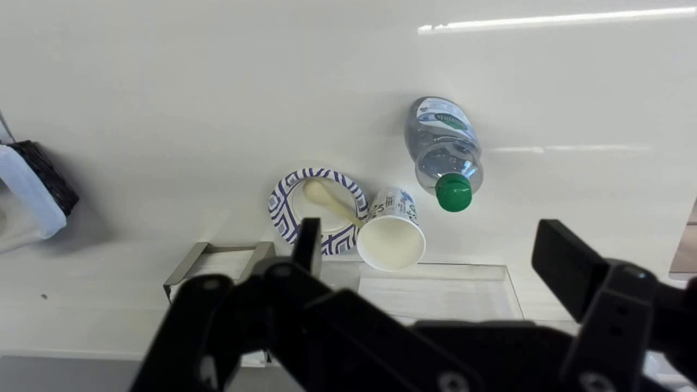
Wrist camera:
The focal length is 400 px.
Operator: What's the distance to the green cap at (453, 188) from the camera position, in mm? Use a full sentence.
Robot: From the viewpoint of this photo, the green cap at (453, 188) is 361 mm away.
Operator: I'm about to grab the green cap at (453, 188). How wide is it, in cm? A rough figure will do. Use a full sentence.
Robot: To grasp the green cap at (453, 188), the gripper must open about 3 cm.
